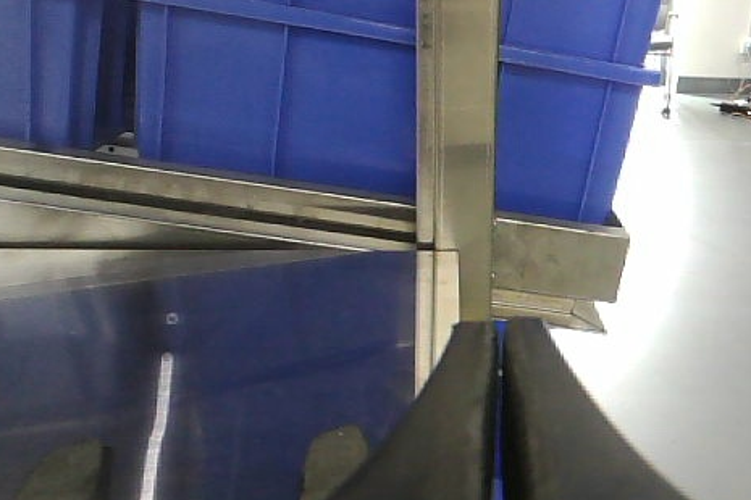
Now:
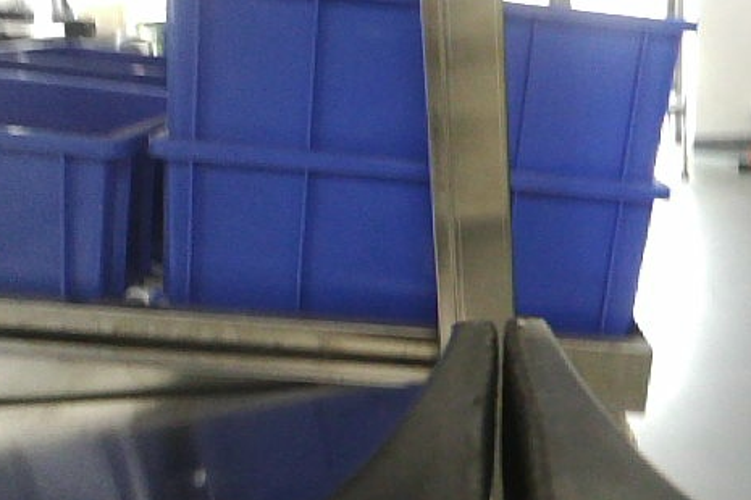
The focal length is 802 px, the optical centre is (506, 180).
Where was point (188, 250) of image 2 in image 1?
[159, 104]
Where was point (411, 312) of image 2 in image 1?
[387, 183]
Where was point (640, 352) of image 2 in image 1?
[617, 236]
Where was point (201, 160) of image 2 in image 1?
[176, 5]
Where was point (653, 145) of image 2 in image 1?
[647, 27]
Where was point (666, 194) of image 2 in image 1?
[658, 76]
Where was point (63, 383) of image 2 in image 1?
[25, 226]
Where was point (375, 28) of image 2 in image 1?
out of view
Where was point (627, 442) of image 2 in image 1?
on the gripper
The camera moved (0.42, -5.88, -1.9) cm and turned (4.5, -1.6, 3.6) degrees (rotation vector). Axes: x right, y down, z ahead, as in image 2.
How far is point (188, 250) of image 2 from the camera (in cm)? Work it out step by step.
In image 1: (159, 104)
Lens distortion: small
With the camera's turn undone = (159, 104) rotated by (-4.5, 1.6, -3.6) degrees = (184, 189)
Parallax in y = 189 - 250 = -61 px
Pixels from centre = 189 - 180 = 9 px
Depth = (focal length * move down - pixels from centre * move ahead) / parallax = (802 * (-5.88) - 9 * (-1.9)) / (-61) = (-4715.76 - (-17.1)) / (-61) = -4698.66 / (-61) = 77.0 cm
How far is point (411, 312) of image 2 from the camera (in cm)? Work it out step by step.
In image 1: (387, 183)
Lens distortion: small
With the camera's turn undone = (387, 183) rotated by (-4.5, 1.6, -3.6) degrees = (412, 253)
Parallax in y = 253 - 312 = -59 px
Pixels from centre = 253 - 180 = 73 px
Depth = (focal length * move down - pixels from centre * move ahead) / parallax = (802 * (-5.88) - 73 * (-1.9)) / (-59) = (-4715.76 - (-138.7)) / (-59) = -4577.06 / (-59) = 77.6 cm
